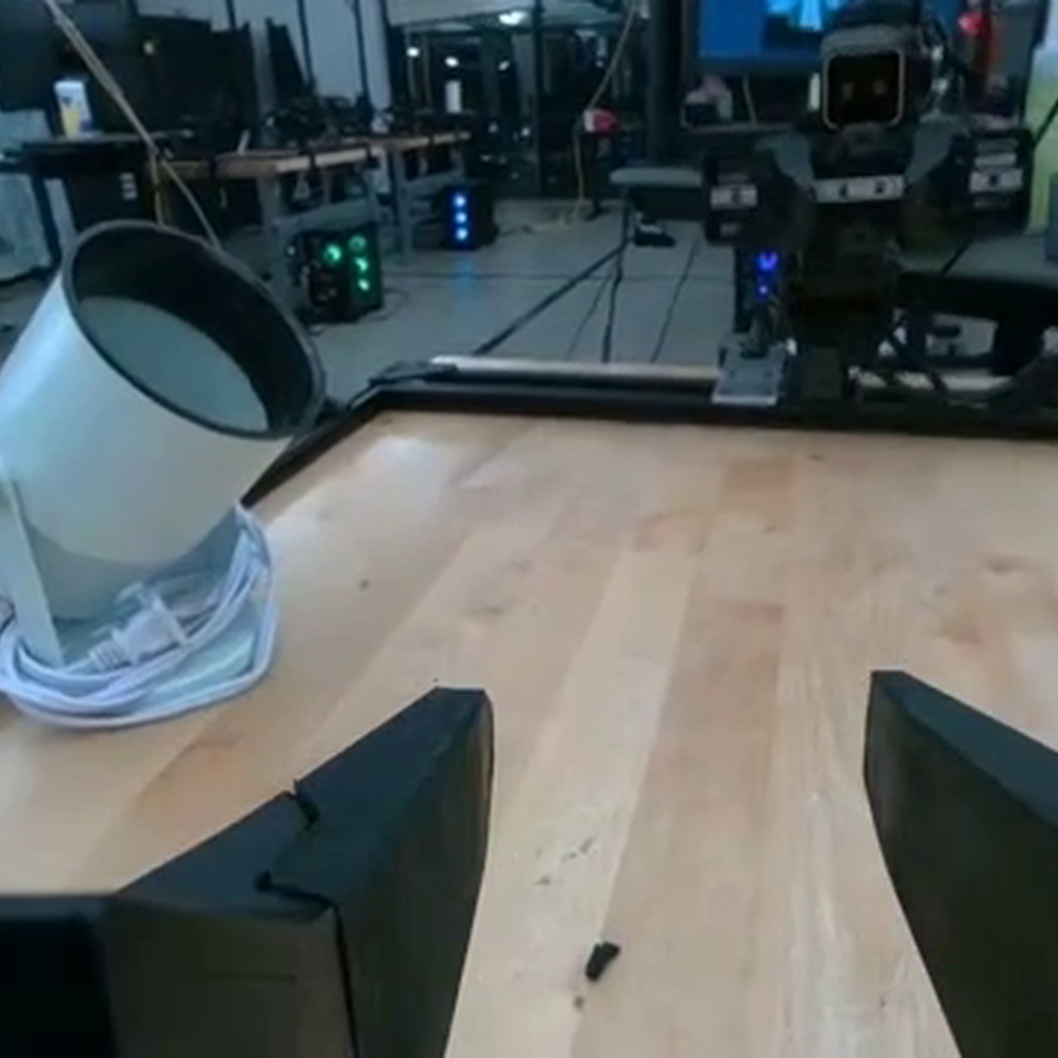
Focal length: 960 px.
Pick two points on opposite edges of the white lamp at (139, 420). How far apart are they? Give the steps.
True span ≈ 20.9 cm
Edges: (79, 724), (177, 234)
Span in pixels = √((177 - 79)² + (724 - 234)²) = 500 px
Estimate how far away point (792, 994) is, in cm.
27.6
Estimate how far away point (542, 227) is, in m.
5.452
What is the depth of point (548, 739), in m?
0.391
